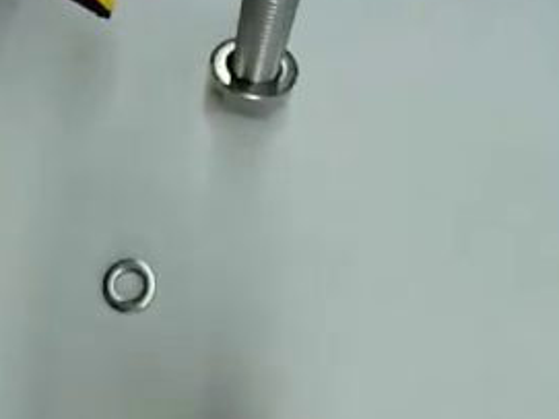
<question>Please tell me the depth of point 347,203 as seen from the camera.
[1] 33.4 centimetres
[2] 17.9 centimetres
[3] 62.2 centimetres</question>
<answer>[2]</answer>
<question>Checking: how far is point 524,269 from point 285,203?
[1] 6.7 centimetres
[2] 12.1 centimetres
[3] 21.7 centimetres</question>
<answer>[2]</answer>
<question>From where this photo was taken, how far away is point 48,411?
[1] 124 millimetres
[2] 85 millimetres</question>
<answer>[1]</answer>
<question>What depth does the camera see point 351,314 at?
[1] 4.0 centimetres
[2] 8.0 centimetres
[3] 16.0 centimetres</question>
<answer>[3]</answer>
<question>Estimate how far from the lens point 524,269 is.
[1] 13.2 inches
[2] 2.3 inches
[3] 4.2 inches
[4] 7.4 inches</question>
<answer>[4]</answer>
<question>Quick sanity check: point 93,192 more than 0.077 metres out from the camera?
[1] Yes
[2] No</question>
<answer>[1]</answer>
